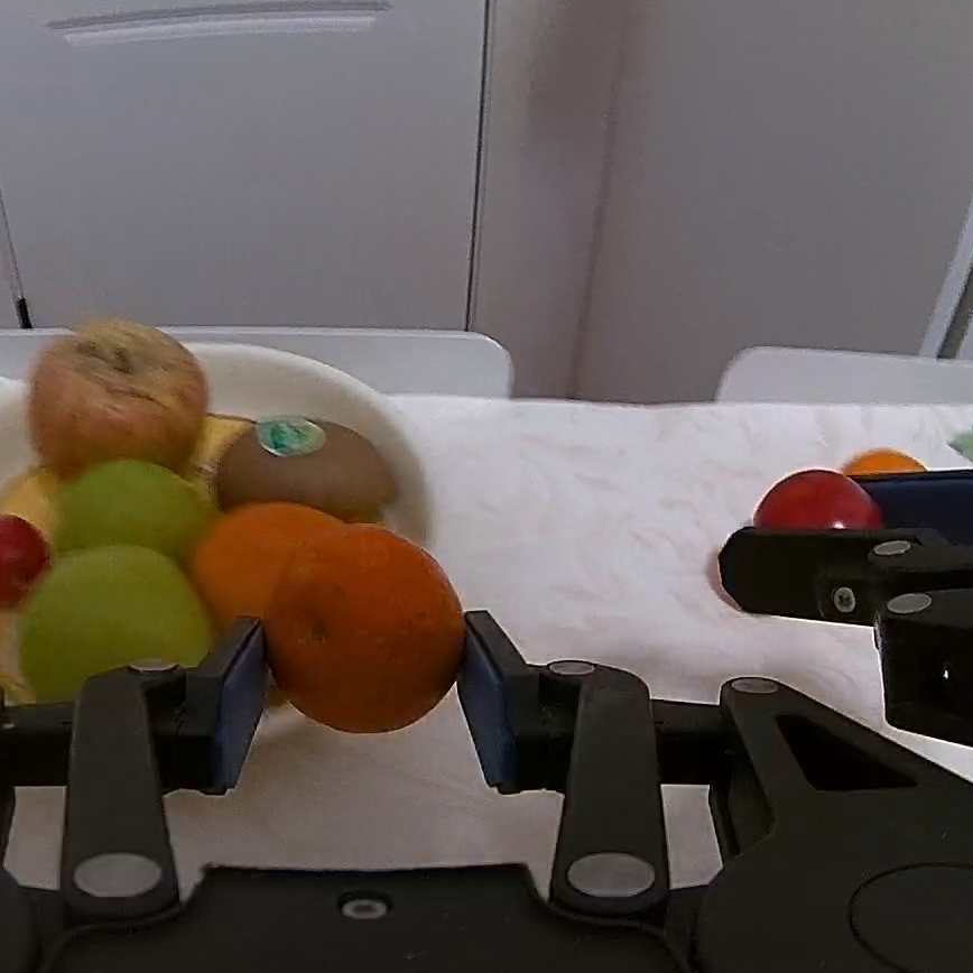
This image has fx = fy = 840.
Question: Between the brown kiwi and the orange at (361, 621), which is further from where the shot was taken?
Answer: The brown kiwi

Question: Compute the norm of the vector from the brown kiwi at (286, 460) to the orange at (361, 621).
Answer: 16.0 centimeters

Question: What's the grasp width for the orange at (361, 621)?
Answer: 3.4 centimeters

